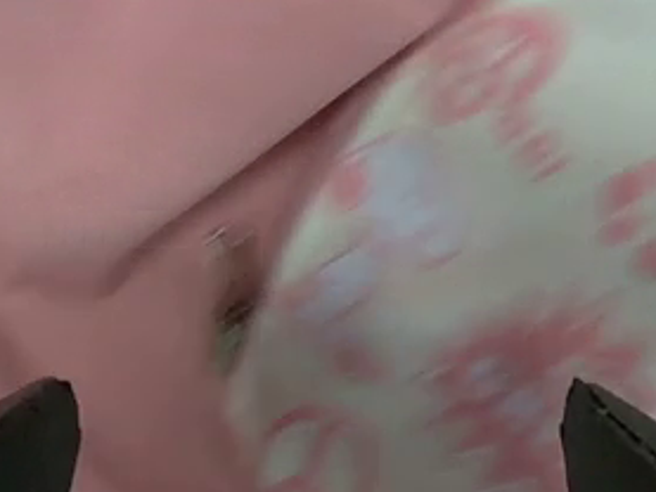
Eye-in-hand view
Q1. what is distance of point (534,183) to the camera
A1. about 19.8 centimeters

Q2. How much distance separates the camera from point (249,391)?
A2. about 23.6 centimeters

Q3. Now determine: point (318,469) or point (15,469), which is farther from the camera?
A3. point (318,469)

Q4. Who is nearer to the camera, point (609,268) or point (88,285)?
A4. point (609,268)

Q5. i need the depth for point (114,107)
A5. about 20.9 centimeters

